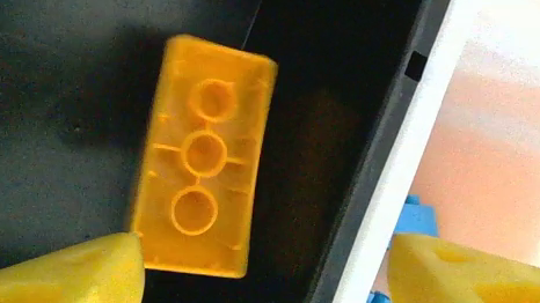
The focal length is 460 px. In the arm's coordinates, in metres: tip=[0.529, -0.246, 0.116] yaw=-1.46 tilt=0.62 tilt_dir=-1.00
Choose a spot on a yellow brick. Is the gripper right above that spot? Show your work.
Yellow brick: at (202, 155)
Spot straight below the gripper: (190, 193)
Error right in the image: about 0.004 m
Error up in the image: about 0.010 m
Image right, in the arm's axes = (cos(yaw), sin(yaw)) = (cos(-1.46), sin(-1.46)) = (0.111, -0.994)
Image up, in the arm's axes = (-sin(yaw), cos(yaw)) = (0.994, 0.111)
Move = error right * image right + error up * image up = 0.004 * (0.111, -0.994) + 0.010 * (0.994, 0.111) = (0.010, -0.003) m
Goal = tip + move = (0.529, -0.246) + (0.010, -0.003) = (0.539, -0.249) m
Distance to move = sqrt(0.010^2 + (-0.003)^2) = 0.010 m
Lined up (within 0.02 m)? 0.010 < 0.02, so yes
